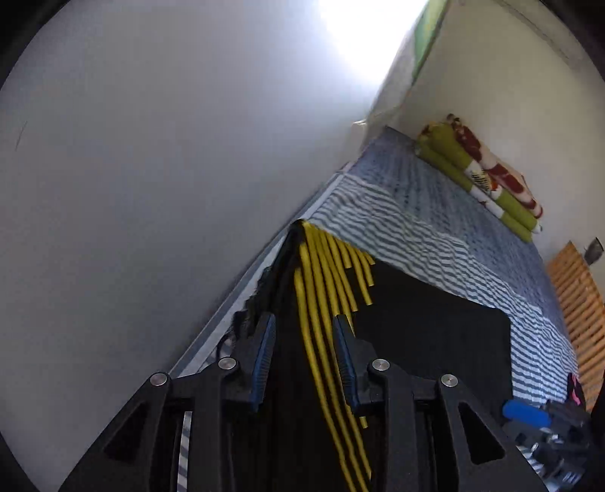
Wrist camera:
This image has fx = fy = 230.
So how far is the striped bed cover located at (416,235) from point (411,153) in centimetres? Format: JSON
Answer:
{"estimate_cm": 79.4}
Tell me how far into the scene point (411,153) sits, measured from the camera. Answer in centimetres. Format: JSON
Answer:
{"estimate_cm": 102.3}
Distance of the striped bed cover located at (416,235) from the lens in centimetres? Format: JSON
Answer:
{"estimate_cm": 47.4}
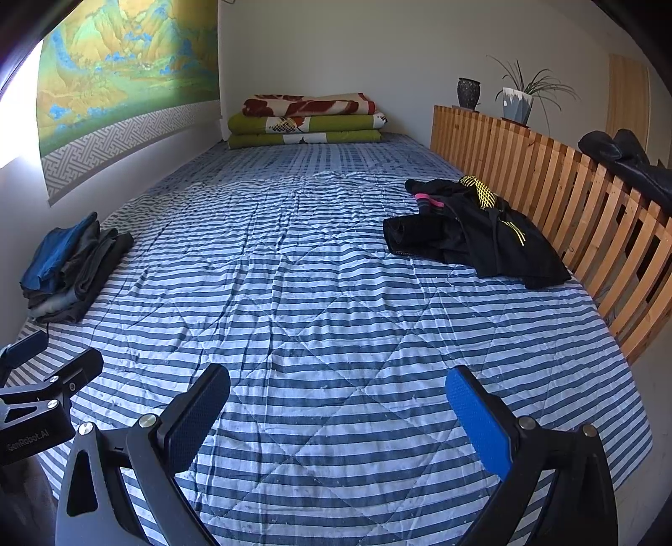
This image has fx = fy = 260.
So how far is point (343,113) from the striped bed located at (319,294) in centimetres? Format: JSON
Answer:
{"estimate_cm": 125.2}
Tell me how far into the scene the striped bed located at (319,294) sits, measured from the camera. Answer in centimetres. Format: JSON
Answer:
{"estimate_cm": 37.6}
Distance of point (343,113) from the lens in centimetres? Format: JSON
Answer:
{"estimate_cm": 116.7}
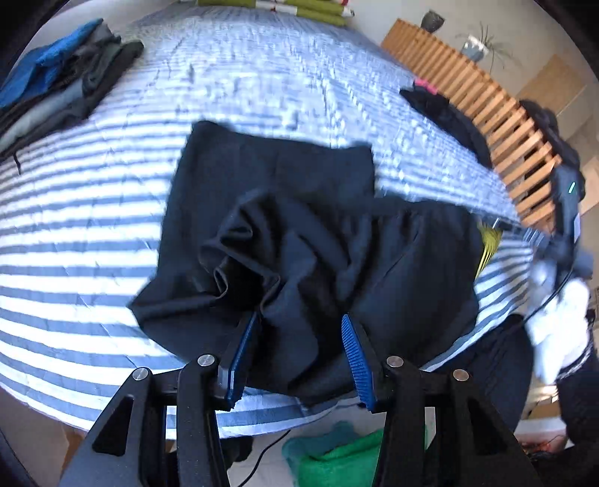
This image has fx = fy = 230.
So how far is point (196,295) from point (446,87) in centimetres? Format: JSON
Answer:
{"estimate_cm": 120.7}
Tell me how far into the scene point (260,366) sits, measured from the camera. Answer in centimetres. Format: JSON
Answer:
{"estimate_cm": 12.0}
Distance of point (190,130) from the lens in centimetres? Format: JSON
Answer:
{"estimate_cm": 20.0}
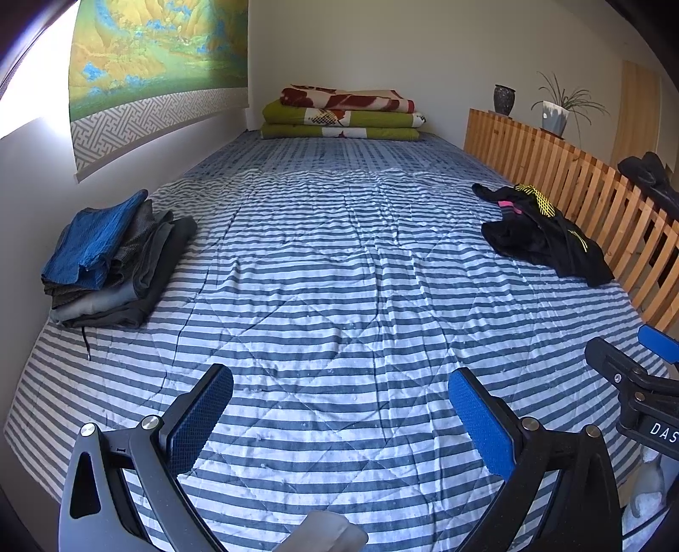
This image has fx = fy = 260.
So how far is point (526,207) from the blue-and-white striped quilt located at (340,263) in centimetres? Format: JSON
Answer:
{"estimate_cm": 49.0}
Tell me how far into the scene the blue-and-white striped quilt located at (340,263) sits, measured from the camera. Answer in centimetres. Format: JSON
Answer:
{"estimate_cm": 41.0}
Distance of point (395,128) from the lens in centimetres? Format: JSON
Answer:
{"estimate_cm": 121.8}
